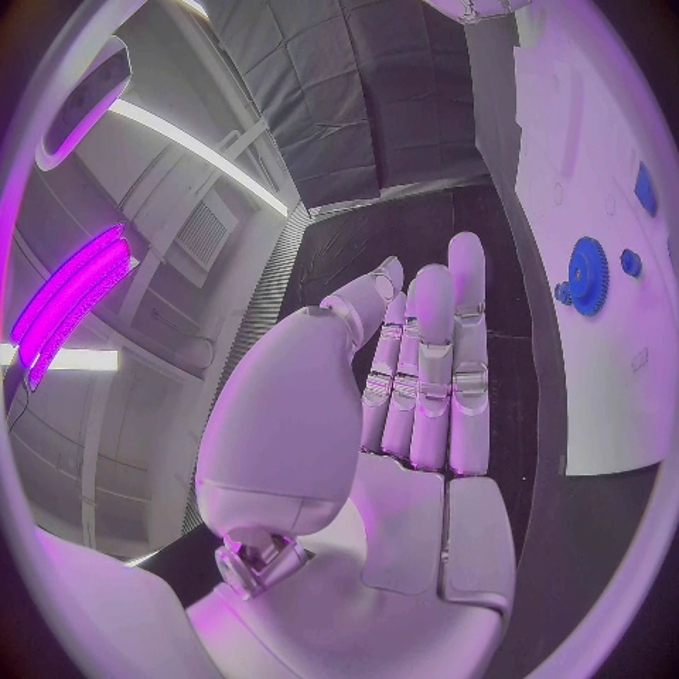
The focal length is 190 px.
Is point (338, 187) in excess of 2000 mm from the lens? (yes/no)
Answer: no
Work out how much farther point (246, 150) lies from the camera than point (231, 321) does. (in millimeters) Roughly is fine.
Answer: 266 mm
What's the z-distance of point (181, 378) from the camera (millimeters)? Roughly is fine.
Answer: 1194 mm
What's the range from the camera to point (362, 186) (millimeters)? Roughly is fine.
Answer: 1089 mm
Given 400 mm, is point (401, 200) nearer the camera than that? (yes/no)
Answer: no
